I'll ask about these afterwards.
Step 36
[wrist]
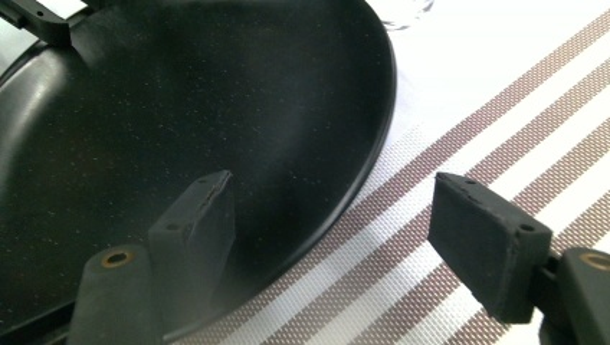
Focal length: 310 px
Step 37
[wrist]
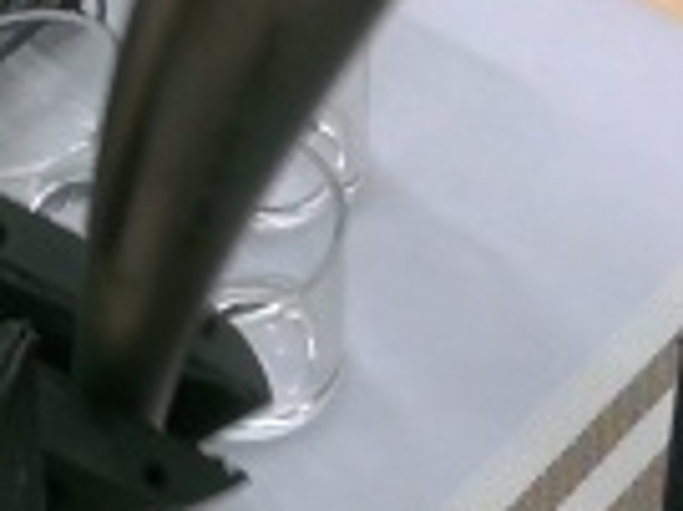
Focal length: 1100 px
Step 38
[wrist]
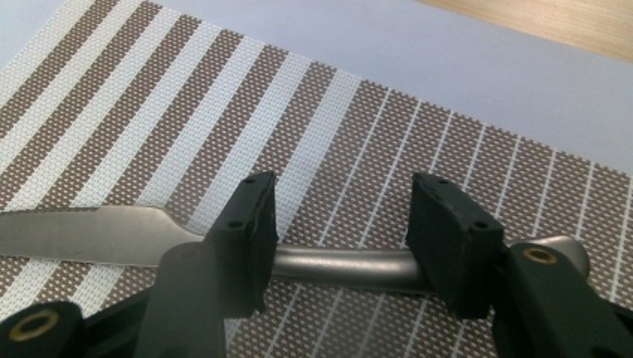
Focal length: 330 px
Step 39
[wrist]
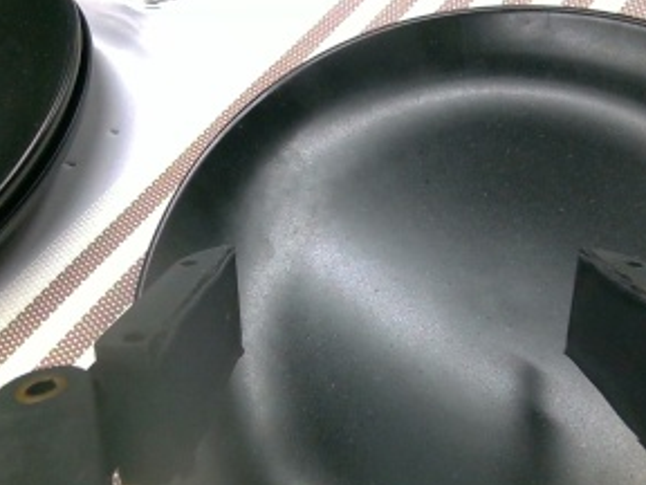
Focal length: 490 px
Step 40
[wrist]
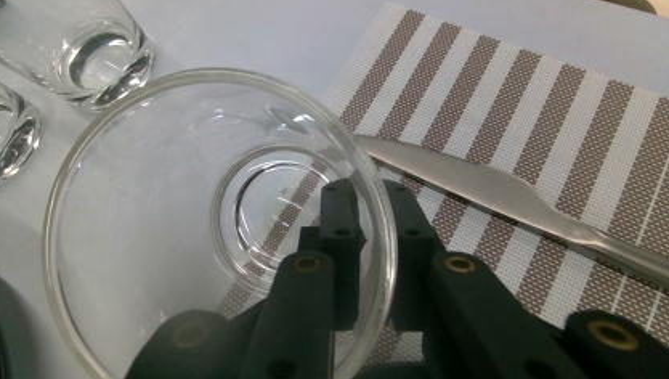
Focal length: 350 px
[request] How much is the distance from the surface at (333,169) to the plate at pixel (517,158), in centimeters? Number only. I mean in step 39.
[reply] 6.4
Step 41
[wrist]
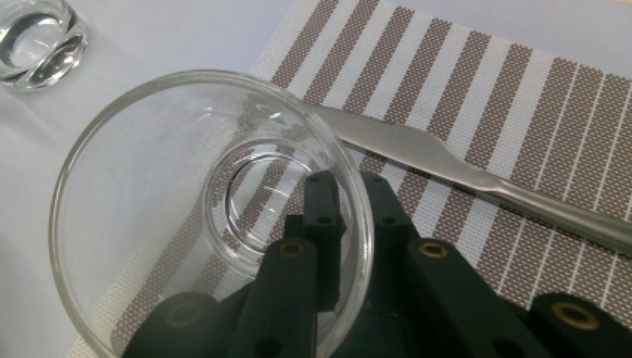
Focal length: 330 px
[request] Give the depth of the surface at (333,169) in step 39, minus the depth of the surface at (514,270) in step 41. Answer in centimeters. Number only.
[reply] 3.1
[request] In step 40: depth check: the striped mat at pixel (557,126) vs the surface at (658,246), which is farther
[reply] striped mat at pixel (557,126)
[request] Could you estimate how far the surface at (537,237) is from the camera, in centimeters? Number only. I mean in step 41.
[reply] 14.6
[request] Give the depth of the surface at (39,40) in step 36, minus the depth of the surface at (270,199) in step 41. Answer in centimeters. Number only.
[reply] 4.2
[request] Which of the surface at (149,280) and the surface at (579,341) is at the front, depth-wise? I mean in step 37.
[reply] surface at (149,280)
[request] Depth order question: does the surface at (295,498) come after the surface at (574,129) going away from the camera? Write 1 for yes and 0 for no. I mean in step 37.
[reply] 0
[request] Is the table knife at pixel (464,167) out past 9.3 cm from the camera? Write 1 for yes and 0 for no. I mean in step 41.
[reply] 1
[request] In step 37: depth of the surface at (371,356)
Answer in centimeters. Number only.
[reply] 38.6
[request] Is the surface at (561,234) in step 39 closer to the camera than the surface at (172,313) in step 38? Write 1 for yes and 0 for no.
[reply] 0
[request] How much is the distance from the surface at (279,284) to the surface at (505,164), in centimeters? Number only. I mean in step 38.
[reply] 8.9
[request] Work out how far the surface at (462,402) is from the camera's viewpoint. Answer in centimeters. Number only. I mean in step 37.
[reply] 37.3
